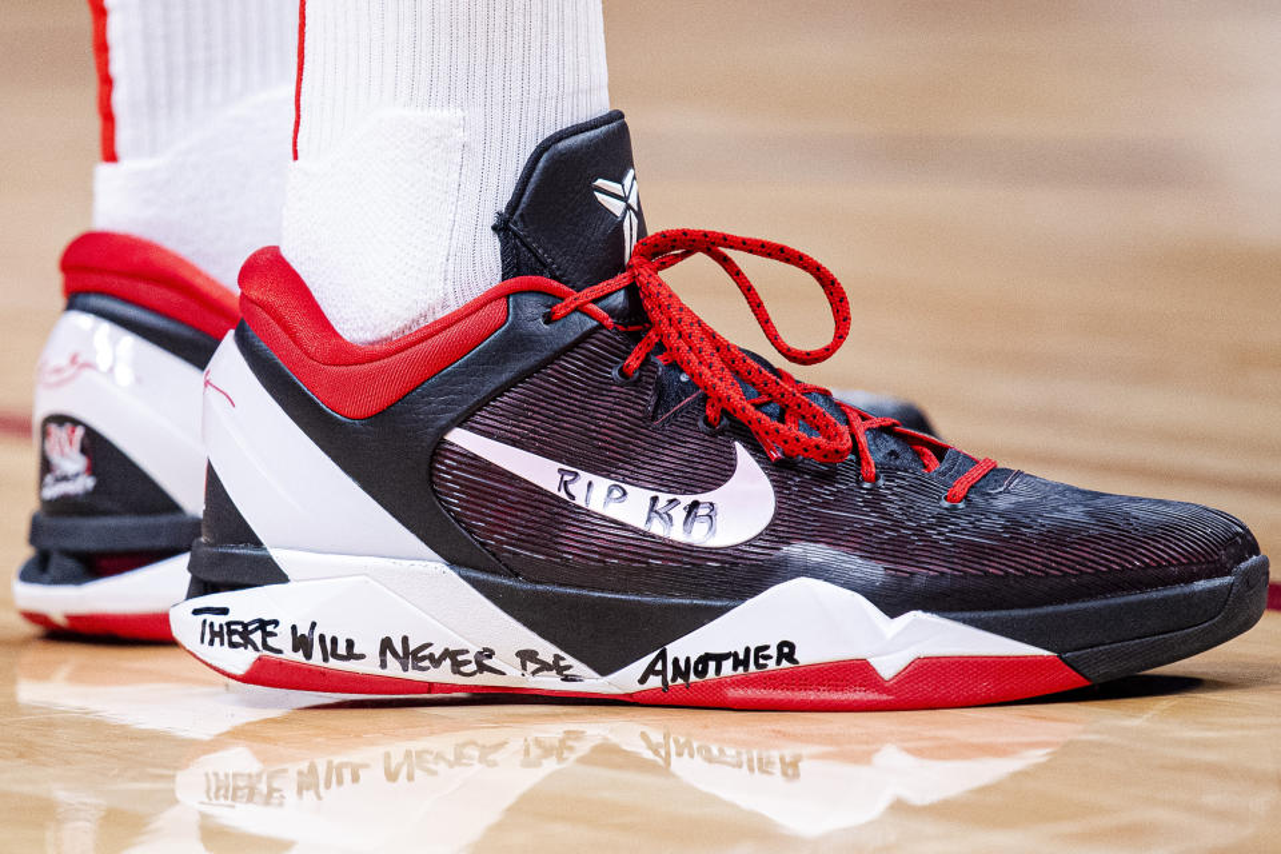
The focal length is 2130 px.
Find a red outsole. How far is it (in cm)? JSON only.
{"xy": [751, 689], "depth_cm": 61.7}
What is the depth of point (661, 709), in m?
0.626
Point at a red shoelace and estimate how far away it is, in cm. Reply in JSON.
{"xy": [738, 364], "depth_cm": 64.7}
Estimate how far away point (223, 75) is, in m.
0.833
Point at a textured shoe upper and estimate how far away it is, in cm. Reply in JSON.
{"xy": [653, 453], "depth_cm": 63.2}
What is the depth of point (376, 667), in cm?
63.3
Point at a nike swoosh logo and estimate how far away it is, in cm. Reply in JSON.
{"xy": [645, 505], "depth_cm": 62.9}
